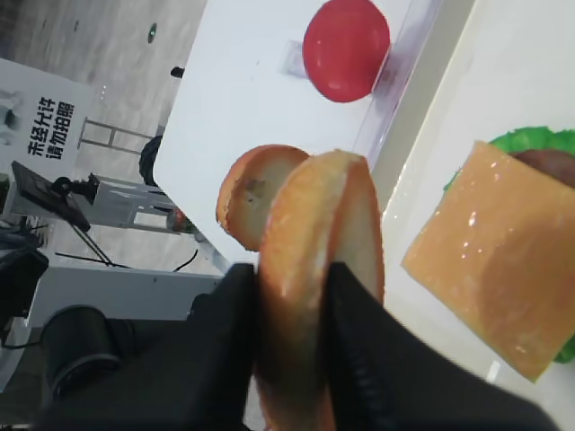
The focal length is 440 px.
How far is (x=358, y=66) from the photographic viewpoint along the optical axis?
0.346 meters

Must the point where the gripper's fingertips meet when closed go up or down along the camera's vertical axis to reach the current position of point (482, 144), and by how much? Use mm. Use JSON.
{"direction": "up", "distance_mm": 56}

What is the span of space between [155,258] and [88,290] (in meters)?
1.903

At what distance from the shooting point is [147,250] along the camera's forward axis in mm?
2848

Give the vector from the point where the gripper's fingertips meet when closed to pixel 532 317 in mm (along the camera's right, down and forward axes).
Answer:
(111, 28, 79)

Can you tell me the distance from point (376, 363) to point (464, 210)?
0.185 meters

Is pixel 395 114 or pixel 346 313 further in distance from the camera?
pixel 395 114

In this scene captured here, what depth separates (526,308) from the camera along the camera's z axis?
20.4cm

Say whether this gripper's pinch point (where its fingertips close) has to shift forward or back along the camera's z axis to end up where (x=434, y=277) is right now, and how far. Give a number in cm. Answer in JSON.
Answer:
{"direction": "forward", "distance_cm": 11.8}

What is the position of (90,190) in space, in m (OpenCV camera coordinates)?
(-0.531, -0.028, 1.173)

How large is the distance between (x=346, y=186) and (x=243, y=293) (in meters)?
0.041

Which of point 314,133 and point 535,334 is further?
point 314,133

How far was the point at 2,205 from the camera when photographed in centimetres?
127.9

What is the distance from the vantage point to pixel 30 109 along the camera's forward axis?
2.334 m

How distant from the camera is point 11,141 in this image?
234.3 centimetres

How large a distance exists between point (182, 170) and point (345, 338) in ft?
1.921

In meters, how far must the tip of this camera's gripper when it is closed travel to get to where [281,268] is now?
0.021

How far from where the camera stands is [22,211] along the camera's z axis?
1033 mm

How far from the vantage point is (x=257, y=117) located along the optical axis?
1.692 feet

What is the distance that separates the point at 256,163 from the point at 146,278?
0.716 meters

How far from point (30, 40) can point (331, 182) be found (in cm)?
761.1

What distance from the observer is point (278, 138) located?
0.478 m

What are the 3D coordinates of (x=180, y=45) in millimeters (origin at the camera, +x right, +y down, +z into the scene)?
(-731, -1039, 2933)

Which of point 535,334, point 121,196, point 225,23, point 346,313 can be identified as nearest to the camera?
point 346,313

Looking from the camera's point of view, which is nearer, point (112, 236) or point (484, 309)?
point (484, 309)

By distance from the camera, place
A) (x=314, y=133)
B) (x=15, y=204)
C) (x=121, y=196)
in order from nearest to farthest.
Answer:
1. (x=314, y=133)
2. (x=15, y=204)
3. (x=121, y=196)

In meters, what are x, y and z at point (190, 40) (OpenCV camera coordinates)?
(-0.635, -1.029, 2.822)
